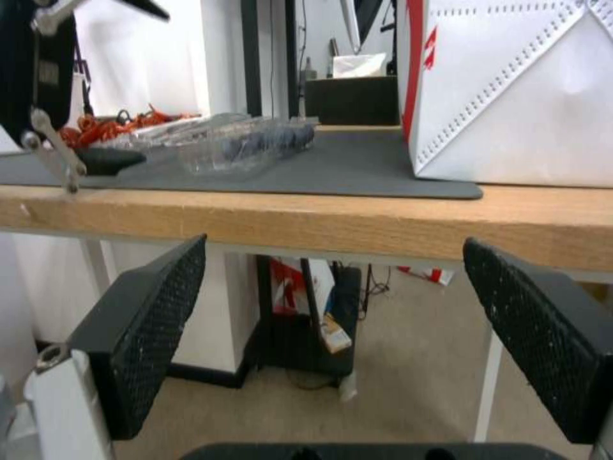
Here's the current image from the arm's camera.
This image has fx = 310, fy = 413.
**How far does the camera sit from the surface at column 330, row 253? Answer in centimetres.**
roughly 21.2 centimetres

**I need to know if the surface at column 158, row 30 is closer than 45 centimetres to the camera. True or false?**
false

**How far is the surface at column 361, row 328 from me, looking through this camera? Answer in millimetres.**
roughly 1438 millimetres

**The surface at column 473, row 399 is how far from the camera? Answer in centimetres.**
roughly 111.3 centimetres

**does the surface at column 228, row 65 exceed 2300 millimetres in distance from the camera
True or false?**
false

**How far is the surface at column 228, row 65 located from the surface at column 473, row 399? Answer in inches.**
roughly 48.1 inches

